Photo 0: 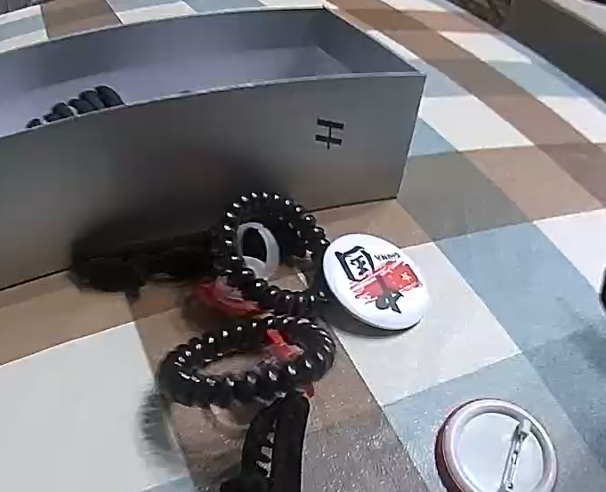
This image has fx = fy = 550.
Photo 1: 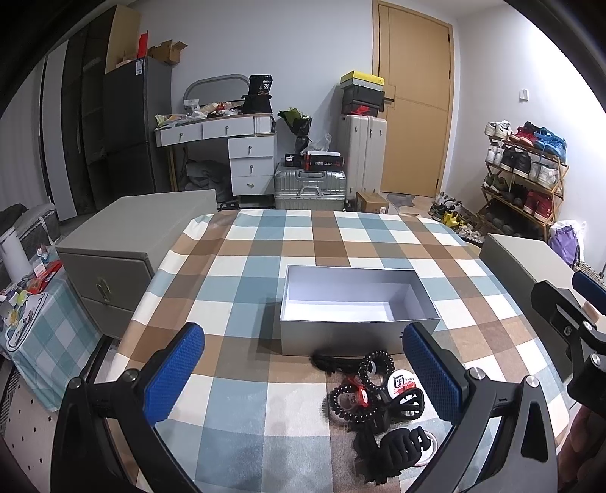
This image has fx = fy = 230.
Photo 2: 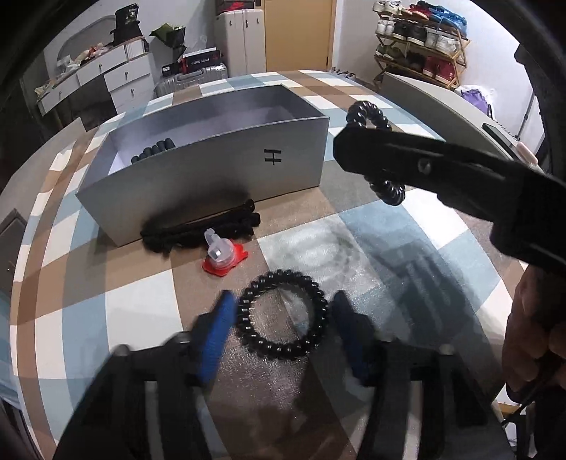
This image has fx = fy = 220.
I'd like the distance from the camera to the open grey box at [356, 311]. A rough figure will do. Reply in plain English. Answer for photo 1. It's roughly 13 inches from the lens.
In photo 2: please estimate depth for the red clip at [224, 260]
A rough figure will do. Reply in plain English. Depth: 5 inches.
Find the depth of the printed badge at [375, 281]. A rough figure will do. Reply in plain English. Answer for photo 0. 8 inches from the camera.
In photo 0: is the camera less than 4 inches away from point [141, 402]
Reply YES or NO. NO
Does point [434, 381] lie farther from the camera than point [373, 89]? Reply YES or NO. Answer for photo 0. NO
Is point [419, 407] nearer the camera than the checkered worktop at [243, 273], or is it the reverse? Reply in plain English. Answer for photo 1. That would be point [419, 407].
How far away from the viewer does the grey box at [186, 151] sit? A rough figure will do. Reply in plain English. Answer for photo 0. Around 8 inches.
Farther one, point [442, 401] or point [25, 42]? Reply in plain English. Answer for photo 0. Point [25, 42] is more distant.
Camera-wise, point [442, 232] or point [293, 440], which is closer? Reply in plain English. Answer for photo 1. The nearer one is point [293, 440].
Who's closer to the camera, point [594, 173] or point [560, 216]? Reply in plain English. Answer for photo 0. Pretty sure it's point [560, 216].
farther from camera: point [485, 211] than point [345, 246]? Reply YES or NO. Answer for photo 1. YES
